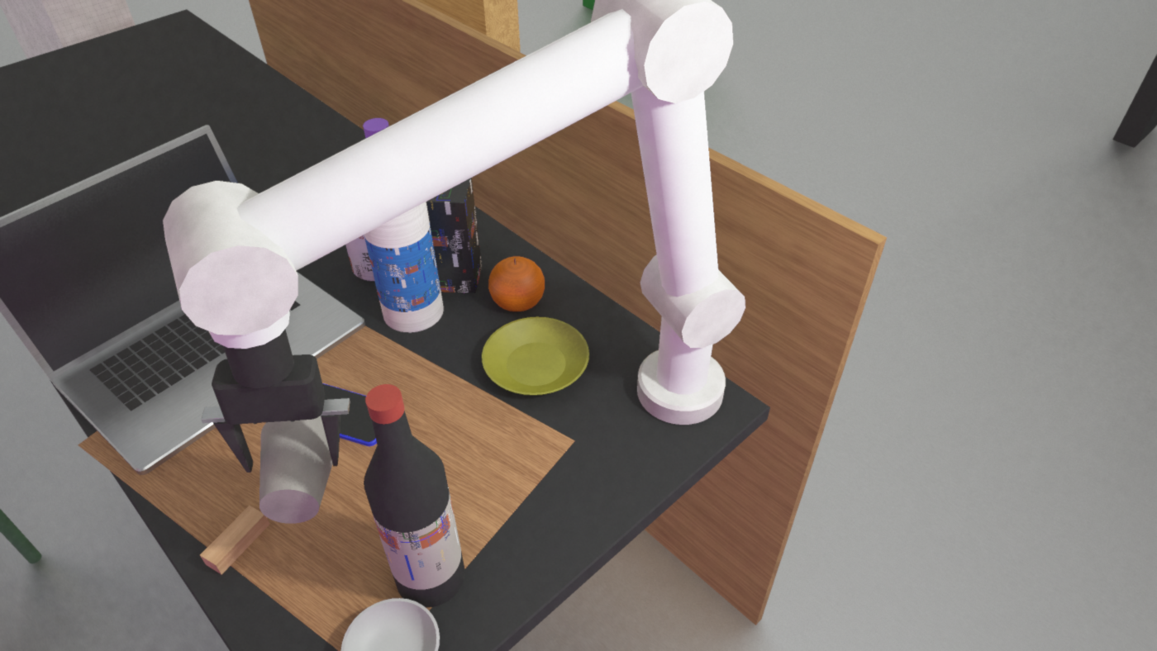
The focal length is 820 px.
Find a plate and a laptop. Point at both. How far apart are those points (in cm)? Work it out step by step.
Plate: pixel (535, 355), depth ≈ 113.5 cm
Laptop: pixel (126, 302), depth ≈ 114.3 cm
Gap across the image ≈ 57.5 cm
Depth gap = 114.3 - 113.5 = 0.8 cm
Total distance = √(gap across the image² + depth gap²) = √(57.5² + 0.8²) = 57.5 cm
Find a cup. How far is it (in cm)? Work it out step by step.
Position in the image: (293, 469)
Edges: (260, 470), (330, 470)
Size in the image = 330 - 260 = 70 px
Actual size ≈ 6.7 cm
Depth = focal length · actual size / size in the image = 820 · 6.7 / 70 = 78.5 cm
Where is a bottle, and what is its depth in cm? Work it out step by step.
Position in the image: (411, 506)
Edges: (370, 507), (446, 483)
Size in the image = √((446 - 370)² + (507 - 483)²) = 80 px
Actual size ≈ 7.2 cm
Depth = focal length · actual size / size in the image = 820 · 7.2 / 80 = 73.8 cm
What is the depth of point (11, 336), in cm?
236.8
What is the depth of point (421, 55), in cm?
158.7
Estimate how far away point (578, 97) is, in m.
0.673
